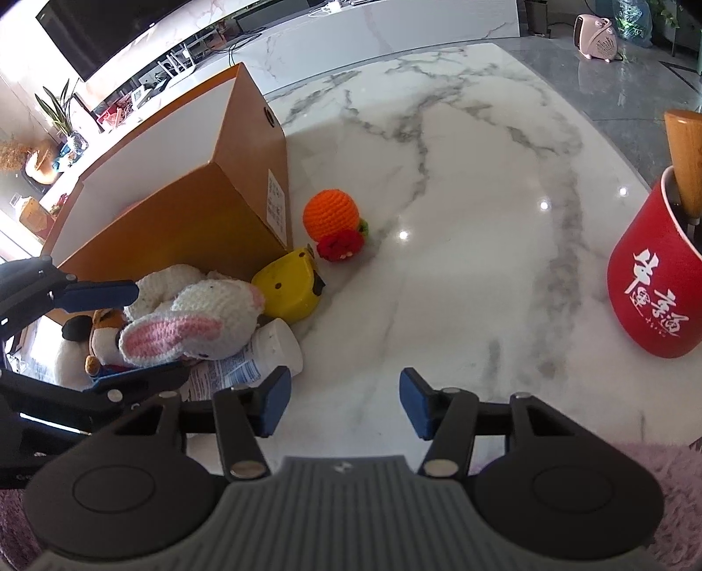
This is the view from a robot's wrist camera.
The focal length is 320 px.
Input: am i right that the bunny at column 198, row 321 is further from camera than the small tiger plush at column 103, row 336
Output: nope
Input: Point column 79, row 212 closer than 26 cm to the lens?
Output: nope
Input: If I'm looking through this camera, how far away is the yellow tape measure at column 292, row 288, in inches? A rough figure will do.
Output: 9
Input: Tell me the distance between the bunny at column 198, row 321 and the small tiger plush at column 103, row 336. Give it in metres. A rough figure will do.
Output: 0.11
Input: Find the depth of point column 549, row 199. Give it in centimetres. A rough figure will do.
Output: 22
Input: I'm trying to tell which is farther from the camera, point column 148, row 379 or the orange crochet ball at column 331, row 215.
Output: orange crochet ball at column 331, row 215
